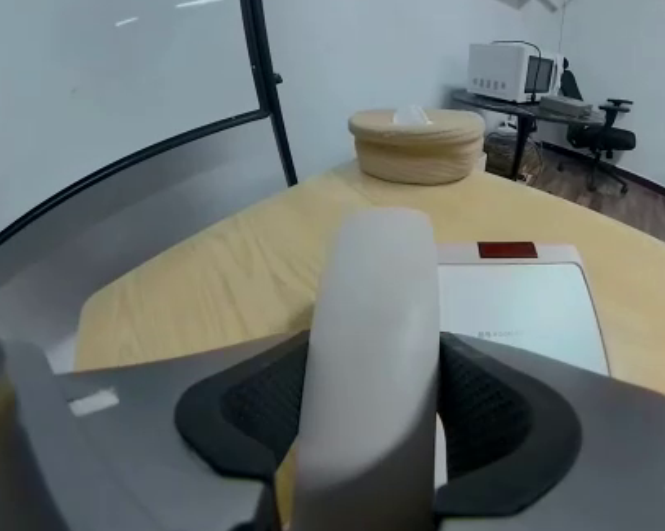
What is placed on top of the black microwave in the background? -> The microwave in the background is white rather than black.
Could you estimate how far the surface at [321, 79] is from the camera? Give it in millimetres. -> ~707 millimeters
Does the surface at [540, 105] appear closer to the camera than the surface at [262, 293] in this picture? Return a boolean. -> false
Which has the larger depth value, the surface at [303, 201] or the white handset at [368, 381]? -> the surface at [303, 201]
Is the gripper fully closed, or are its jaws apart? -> Its jaws are apart, around an object.
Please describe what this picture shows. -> A gripper with black-padded jaws is around a pale, elongated object above a light wooden table that holds a woven tissue holder and a white box, with a whiteboard, a microwave and an office chair in the room beyond.
